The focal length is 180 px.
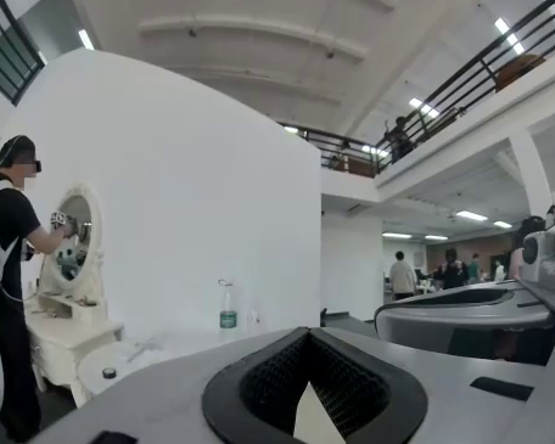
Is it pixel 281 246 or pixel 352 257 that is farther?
pixel 352 257

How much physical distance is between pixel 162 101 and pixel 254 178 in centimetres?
93.6

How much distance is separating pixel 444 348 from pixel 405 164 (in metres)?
2.672

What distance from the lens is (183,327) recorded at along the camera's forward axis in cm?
85.3

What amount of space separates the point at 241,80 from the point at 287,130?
3296mm

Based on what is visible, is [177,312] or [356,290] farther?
[356,290]

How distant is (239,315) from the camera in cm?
91.3

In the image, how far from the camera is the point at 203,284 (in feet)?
3.050

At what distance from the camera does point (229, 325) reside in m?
0.787

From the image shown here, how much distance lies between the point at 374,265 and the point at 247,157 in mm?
3055

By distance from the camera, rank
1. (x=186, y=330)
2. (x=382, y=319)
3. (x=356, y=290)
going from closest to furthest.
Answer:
(x=382, y=319) < (x=186, y=330) < (x=356, y=290)

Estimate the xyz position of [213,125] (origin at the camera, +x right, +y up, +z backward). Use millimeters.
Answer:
(-432, 639, -1151)

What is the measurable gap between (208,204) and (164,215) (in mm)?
256

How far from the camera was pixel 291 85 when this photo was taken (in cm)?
335.0

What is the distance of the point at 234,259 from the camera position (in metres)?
0.985

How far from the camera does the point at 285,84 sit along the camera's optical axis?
3352 mm

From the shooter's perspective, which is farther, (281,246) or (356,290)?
(356,290)

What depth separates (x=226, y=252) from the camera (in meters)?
0.988

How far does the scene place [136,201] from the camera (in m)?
0.966

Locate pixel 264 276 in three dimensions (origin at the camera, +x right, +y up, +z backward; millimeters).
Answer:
(-74, -302, -990)

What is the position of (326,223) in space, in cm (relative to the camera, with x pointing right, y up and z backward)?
(85.0, -1.5, -309.8)

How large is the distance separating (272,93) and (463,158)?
3708mm

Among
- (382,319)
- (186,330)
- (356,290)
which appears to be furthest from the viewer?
(356,290)
